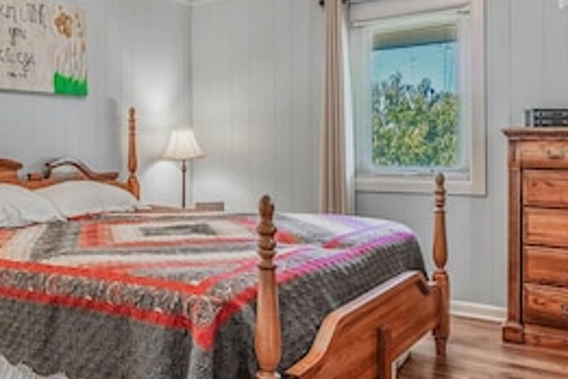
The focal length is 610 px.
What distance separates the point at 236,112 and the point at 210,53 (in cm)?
60

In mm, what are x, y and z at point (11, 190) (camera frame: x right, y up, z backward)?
(-1632, -8, -3414)

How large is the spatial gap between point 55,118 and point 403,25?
266 cm

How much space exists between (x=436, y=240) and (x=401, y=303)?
73cm

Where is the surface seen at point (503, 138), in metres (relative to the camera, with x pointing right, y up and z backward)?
(1.37, 0.35, -4.50)

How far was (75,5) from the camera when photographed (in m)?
4.22

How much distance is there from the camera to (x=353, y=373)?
2512mm

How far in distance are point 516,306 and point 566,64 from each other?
154cm

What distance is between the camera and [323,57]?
4.96 metres

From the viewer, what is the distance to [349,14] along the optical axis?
4.87 m

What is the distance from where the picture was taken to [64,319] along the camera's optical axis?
2210mm

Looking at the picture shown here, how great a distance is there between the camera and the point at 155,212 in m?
4.02

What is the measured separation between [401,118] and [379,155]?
0.32 metres

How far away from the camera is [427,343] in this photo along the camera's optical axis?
397 centimetres

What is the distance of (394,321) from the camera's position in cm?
294

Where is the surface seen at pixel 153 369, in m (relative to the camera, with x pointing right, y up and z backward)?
(-0.44, -0.59, -1.99)

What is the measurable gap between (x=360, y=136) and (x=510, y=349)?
6.08 feet

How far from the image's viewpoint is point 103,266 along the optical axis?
2.25 m
